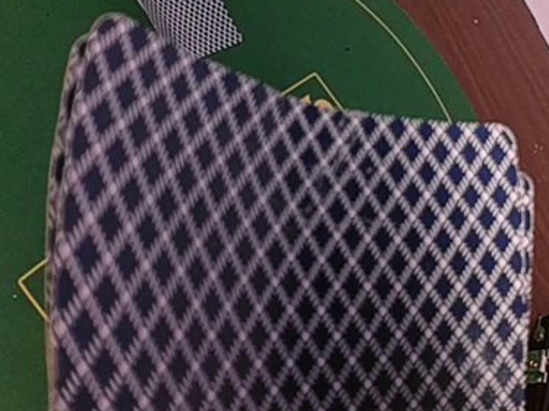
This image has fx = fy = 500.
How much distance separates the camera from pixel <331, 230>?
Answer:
0.060 m.
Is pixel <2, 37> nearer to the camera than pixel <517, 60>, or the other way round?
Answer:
Pixel <2, 37>.
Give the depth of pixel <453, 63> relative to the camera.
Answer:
0.402 m.
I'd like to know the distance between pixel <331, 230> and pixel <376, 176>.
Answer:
0.010 m.
